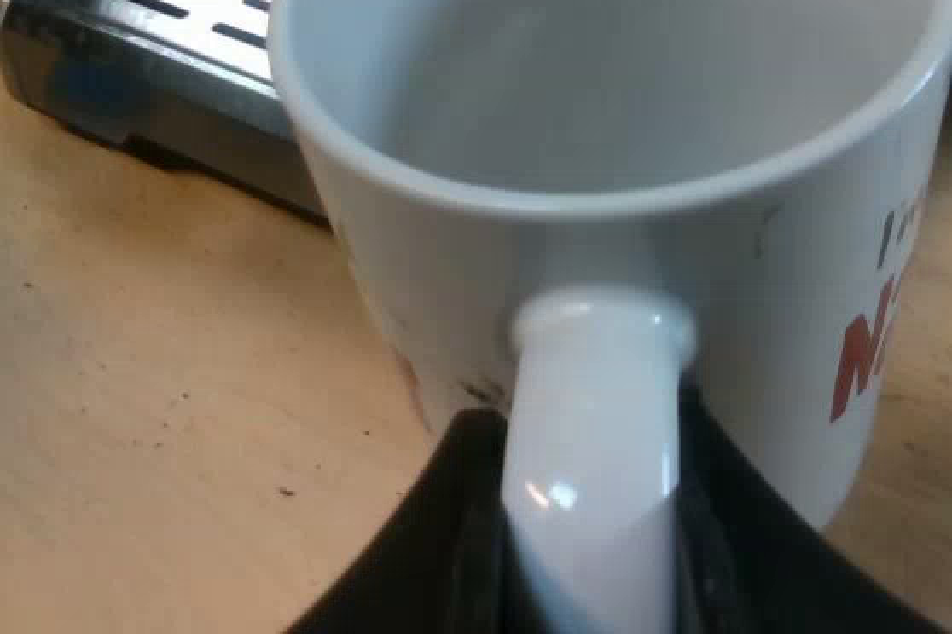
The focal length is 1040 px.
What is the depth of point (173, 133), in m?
0.373
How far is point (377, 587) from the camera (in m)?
0.071
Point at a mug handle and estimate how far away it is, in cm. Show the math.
Location: (589, 481)
Endpoints: (506, 452), (678, 465)
Size in pixels = √((678 - 506)² + (465 - 452)²) = 172 px
Actual size ≈ 1.5 cm
Distance from the camera = focal length · actual size / size in pixels = 1040 · 1.5 / 172 = 9.1 cm
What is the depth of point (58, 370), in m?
0.350
